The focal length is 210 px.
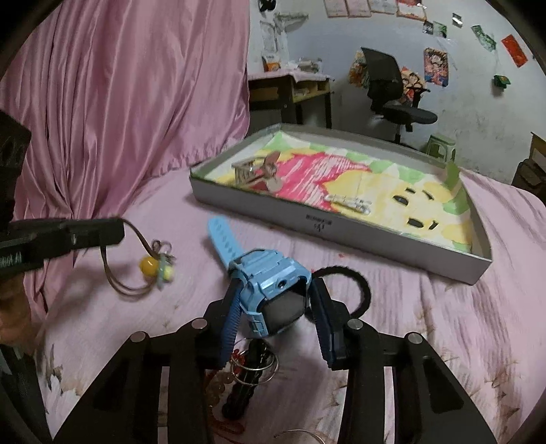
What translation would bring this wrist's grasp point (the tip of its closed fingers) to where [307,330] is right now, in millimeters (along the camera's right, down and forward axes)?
(21, 31, 0)

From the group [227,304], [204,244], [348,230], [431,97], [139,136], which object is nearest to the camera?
[227,304]

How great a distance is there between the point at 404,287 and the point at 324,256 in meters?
0.076

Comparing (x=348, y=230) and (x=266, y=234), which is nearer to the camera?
(x=348, y=230)

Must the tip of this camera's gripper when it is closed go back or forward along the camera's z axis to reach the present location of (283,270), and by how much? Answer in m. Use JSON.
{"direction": "back", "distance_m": 0.024}

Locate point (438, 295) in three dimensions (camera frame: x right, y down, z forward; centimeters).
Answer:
(14.0, 5.6, 13.2)

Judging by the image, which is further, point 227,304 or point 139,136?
point 139,136

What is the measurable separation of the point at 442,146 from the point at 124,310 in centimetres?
204.4

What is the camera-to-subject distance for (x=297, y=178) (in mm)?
277

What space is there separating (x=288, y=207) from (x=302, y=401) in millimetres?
151

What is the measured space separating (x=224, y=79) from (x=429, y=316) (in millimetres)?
1007

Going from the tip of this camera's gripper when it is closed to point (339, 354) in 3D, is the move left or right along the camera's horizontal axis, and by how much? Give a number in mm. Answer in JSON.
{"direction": "right", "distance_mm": 22}

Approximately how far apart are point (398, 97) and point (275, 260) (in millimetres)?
1956

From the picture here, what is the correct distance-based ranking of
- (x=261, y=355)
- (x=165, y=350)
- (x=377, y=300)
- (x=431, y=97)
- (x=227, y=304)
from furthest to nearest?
(x=431, y=97), (x=377, y=300), (x=261, y=355), (x=227, y=304), (x=165, y=350)

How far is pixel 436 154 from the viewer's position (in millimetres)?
1320

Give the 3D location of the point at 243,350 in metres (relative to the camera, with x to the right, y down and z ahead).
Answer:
(-0.020, 0.076, 0.117)

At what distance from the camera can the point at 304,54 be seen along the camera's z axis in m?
1.407

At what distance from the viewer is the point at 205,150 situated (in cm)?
70.1

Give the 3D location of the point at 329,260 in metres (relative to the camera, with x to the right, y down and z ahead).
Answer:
(0.047, 0.025, 0.175)

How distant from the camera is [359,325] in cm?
7.1

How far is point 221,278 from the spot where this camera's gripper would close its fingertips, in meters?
0.054

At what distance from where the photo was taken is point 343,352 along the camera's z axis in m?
0.063

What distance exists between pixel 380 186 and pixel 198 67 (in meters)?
0.843

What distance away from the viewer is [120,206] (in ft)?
1.534

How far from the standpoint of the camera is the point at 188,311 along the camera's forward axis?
0.137 metres

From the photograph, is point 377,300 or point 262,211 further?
point 262,211

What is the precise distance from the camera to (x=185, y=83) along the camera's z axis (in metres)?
0.589
